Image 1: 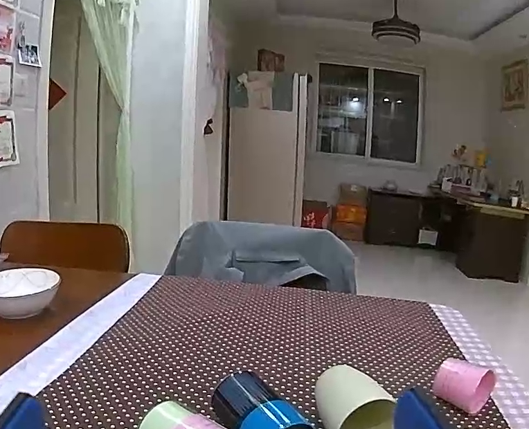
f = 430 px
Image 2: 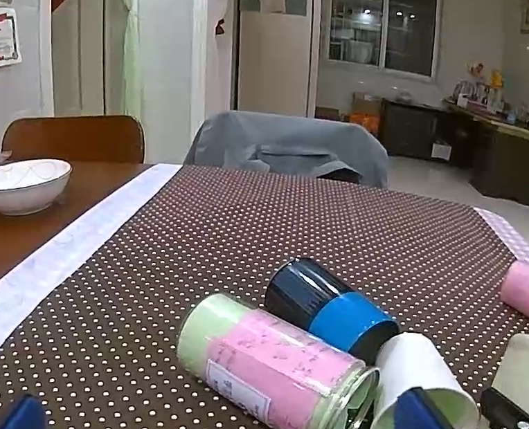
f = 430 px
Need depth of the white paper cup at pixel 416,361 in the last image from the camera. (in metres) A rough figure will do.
0.3 m
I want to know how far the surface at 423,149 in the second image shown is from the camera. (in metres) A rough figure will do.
4.6 m
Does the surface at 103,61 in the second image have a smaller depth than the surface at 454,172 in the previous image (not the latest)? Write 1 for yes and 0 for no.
1
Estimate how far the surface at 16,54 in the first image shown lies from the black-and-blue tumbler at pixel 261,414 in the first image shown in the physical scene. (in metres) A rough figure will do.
1.6 m
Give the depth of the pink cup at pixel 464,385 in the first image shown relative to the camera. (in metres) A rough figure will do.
0.5 m
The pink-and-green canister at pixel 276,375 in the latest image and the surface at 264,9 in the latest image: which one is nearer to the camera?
the pink-and-green canister at pixel 276,375 in the latest image
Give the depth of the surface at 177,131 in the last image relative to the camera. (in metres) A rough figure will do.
2.5 m
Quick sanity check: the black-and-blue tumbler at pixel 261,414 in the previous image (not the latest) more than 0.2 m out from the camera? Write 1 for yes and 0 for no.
1
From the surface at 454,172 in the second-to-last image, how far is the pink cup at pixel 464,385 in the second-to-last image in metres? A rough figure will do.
4.9 m
